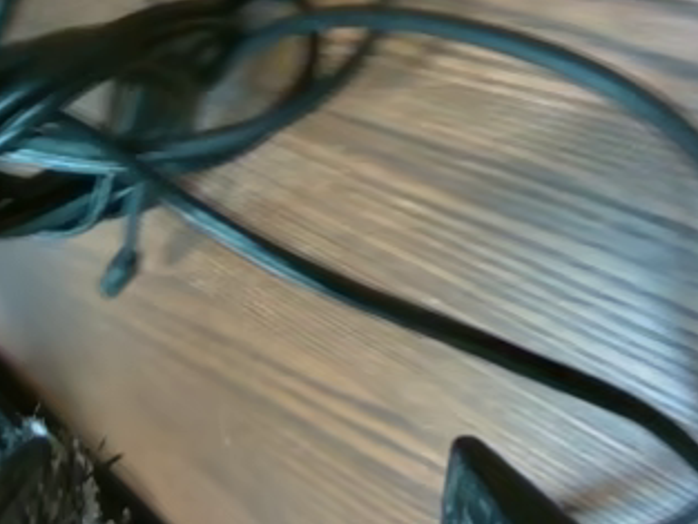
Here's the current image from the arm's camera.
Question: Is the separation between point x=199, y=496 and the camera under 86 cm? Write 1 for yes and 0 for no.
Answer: 1

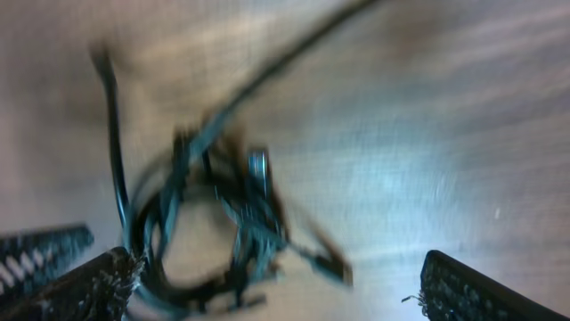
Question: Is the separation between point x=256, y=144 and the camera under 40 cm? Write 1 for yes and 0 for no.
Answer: 1

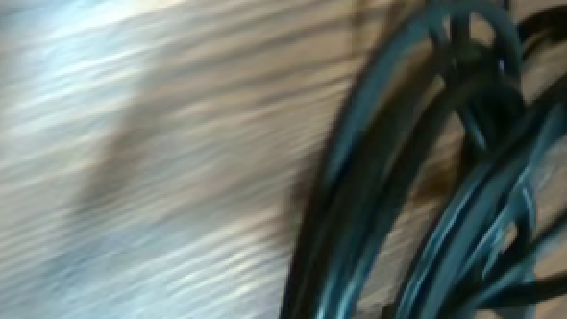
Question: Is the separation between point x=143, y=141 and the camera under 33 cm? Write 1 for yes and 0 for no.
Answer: 1

